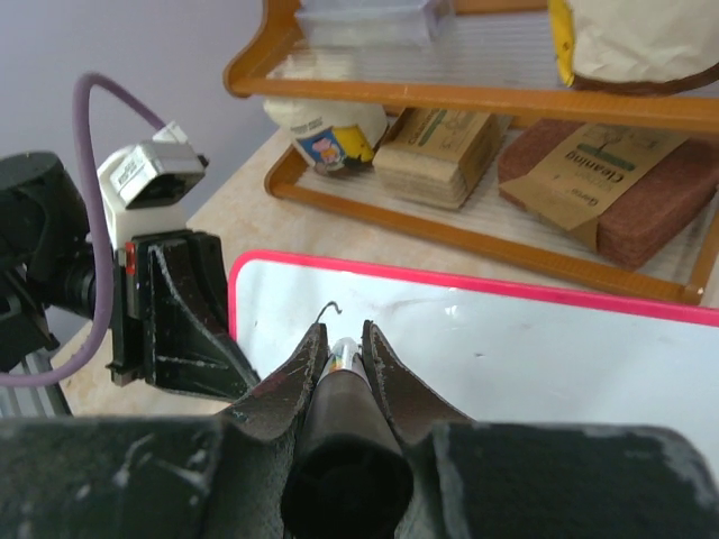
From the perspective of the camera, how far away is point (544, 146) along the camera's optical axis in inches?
15.30

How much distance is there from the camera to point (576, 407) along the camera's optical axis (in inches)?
7.10

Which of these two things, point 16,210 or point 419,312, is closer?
point 419,312

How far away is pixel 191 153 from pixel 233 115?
0.48 meters

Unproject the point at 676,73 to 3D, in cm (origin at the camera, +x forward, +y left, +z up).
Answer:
(24.9, -18.2, 11.4)

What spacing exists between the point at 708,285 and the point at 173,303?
399 mm

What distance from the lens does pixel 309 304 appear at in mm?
253

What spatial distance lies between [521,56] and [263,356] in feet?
1.01

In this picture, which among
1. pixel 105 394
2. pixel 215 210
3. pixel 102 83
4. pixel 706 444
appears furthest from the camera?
pixel 215 210

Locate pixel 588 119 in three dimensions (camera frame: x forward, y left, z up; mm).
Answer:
(284, -149, 100)

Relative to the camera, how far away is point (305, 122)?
0.49 meters

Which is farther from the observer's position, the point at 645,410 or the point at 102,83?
the point at 102,83

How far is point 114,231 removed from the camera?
0.27 m

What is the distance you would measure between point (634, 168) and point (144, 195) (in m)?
0.35

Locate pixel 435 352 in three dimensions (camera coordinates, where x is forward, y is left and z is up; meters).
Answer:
(0.213, -0.037, -0.038)

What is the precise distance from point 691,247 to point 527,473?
0.42 meters

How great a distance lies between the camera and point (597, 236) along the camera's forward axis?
1.144 feet

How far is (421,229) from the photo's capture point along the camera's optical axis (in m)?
0.46

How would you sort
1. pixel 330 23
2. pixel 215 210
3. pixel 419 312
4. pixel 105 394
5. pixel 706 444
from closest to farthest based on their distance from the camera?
pixel 706 444, pixel 419 312, pixel 330 23, pixel 105 394, pixel 215 210

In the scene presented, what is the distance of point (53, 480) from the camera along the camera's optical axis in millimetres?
35

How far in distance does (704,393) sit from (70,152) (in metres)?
0.70

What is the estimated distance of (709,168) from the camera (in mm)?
315
